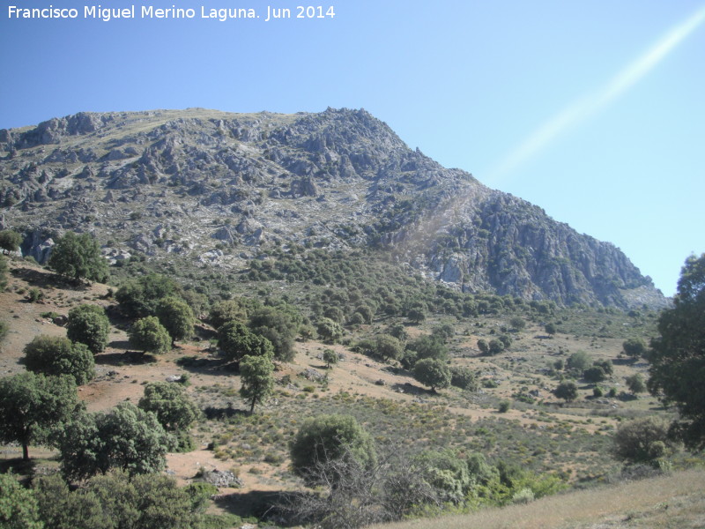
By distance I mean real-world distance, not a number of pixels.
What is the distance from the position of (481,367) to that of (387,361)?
18.0m

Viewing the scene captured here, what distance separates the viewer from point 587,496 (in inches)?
548

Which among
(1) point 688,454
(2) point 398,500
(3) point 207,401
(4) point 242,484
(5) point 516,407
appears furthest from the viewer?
(5) point 516,407

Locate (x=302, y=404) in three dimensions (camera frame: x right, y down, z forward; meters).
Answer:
(-4.76, 13.35, 37.97)

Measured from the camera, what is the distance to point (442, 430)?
1399 inches

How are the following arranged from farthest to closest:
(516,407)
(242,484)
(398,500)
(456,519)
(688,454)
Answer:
1. (516,407)
2. (688,454)
3. (242,484)
4. (398,500)
5. (456,519)

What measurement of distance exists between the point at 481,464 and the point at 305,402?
62.9 feet

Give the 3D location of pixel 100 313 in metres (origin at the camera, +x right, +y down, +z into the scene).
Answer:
(-25.18, 4.89, 39.75)

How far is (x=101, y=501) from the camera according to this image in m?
15.3

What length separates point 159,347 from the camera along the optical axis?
39.3 metres

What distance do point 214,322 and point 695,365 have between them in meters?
48.3

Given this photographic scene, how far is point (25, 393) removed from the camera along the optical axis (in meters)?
21.0

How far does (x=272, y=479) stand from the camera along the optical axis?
2442 cm

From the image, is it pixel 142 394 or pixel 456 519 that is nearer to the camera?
pixel 456 519

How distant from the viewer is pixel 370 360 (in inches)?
2451

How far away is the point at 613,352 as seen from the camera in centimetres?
7794

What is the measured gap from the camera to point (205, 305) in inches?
2469

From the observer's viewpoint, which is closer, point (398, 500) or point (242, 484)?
point (398, 500)

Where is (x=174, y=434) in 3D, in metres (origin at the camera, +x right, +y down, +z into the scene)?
(-11.71, 11.13, 26.06)

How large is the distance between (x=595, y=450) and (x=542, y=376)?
1524 inches

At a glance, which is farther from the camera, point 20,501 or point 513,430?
point 513,430

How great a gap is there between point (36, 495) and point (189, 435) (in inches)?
559

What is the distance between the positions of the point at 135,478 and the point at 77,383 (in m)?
19.6
